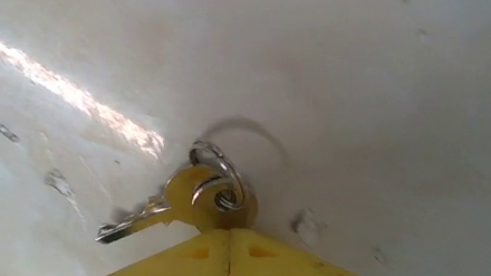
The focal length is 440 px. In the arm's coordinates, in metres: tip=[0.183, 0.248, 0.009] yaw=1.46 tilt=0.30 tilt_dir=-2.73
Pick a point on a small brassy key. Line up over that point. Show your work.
Small brassy key: pixel (172, 210)
Going straight down, the gripper lands at: (232, 247)
Offset right in the image ≈ -0.013 m
Offset up in the image ≈ 0.009 m
Image right, in the arm's axes = (cos(yaw), sin(yaw)) = (cos(1.46), sin(1.46)) = (0.111, 0.994)
Image up, in the arm's axes = (-sin(yaw), cos(yaw)) = (-0.994, 0.111)
Move = offset right · image right + offset up · image up = -0.013 · (0.111, 0.994) + 0.009 · (-0.994, 0.111) = (-0.010, -0.012) m
New position = tip + move = (0.183, 0.248) + (-0.010, -0.012) = (0.173, 0.236) m
Length of the move = √((-0.010)² + (-0.012)²) = 0.016 m
Lined up before moving (within 0.02 m)? 0.016 < 0.02, so yes
